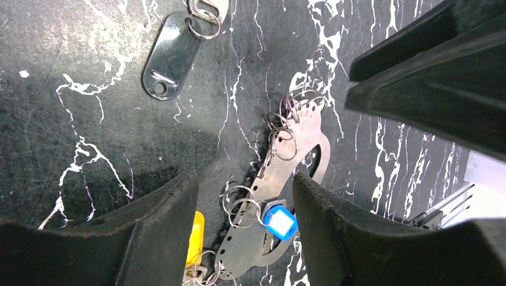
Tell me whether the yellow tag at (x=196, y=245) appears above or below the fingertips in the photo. In the photo, the yellow tag at (x=196, y=245) is below the fingertips.
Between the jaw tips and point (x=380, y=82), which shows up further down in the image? In the image, the jaw tips appear further down.
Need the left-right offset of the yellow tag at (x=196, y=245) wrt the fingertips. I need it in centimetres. About 3.2 cm to the left, I think.
